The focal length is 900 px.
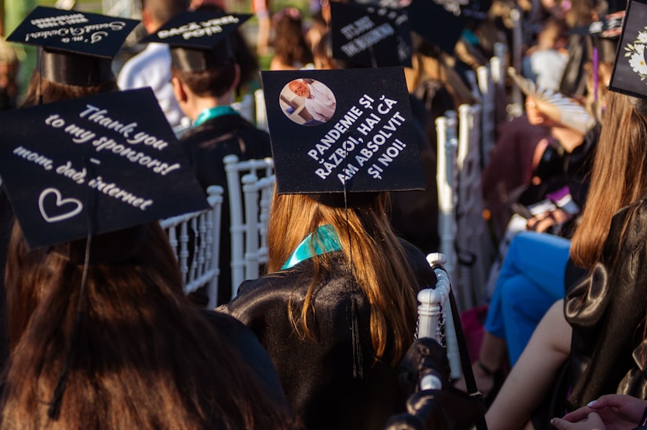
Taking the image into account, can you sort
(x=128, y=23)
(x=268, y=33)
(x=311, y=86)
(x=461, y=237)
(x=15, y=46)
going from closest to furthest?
1. (x=311, y=86)
2. (x=128, y=23)
3. (x=461, y=237)
4. (x=15, y=46)
5. (x=268, y=33)

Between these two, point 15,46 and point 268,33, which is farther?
point 268,33

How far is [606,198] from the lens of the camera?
268 centimetres

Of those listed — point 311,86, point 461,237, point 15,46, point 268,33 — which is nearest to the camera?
point 311,86

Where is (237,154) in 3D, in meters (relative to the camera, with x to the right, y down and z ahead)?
(-0.37, -0.26, 3.88)

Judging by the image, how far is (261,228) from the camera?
3851 millimetres

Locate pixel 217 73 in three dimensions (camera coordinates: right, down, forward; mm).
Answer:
(-472, -631, 3972)

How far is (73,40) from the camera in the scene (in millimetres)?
3188

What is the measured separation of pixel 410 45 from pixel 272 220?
3007mm

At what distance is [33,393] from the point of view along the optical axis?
60.0 inches

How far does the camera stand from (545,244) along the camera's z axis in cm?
367

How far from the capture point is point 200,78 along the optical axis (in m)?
3.96

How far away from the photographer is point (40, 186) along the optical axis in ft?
4.98

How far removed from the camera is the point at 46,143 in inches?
60.9

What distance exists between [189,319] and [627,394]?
143cm

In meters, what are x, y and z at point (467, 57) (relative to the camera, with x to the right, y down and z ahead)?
(1.24, -1.36, 7.75)

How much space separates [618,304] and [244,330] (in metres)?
1.25

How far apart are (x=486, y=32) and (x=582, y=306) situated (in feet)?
22.3

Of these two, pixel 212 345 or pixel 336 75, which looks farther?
pixel 336 75

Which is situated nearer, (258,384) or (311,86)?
(258,384)

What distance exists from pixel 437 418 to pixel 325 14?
25.2 feet

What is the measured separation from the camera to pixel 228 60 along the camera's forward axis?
4057mm

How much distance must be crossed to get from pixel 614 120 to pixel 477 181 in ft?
9.11
